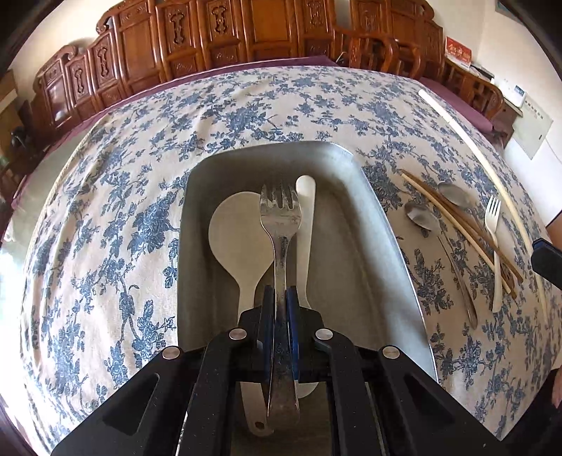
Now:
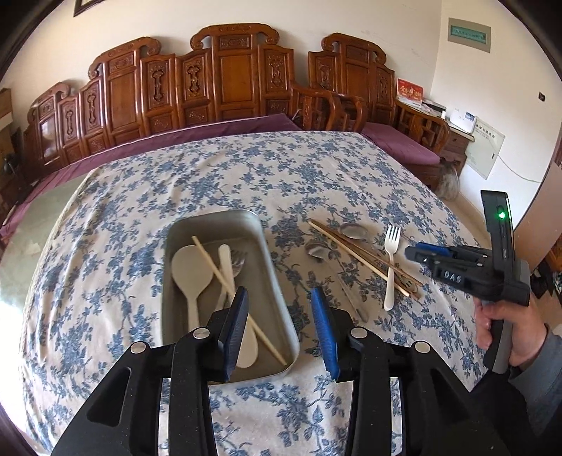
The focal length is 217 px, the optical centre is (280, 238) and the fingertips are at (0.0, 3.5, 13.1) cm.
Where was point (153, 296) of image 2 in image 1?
[167, 287]
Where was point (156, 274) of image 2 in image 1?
[171, 248]
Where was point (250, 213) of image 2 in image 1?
[332, 146]
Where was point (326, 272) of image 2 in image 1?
[435, 253]
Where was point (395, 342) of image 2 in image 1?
[495, 355]
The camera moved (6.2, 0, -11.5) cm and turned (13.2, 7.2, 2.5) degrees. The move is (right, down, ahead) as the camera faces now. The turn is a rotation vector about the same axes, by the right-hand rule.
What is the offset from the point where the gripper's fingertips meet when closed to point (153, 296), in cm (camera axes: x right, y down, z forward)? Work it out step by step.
Match in image 1: (167, 287)
Lens distortion: too large to triangulate
Depth by eye ≈ 24.5 cm
Right of the camera ≈ -16.9 cm
Down from the camera ≈ 7.7 cm
Offset = (right, down, depth) − fingertips = (-16.9, 7.7, 24.5) − (0.0, 3.5, 13.1) = (-16.9, 4.2, 11.4) cm
Between the fingers? no
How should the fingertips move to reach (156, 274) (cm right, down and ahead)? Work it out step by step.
Match in image 1: (171, 248)
Lens distortion: too large to triangulate
Depth by eye ≈ 26.8 cm
Right of the camera ≈ -17.7 cm
Down from the camera ≈ 5.1 cm
Offset = (right, down, depth) − fingertips = (-17.7, 5.1, 26.8) − (0.0, 3.5, 13.1) = (-17.7, 1.6, 13.7) cm
Between the fingers? no
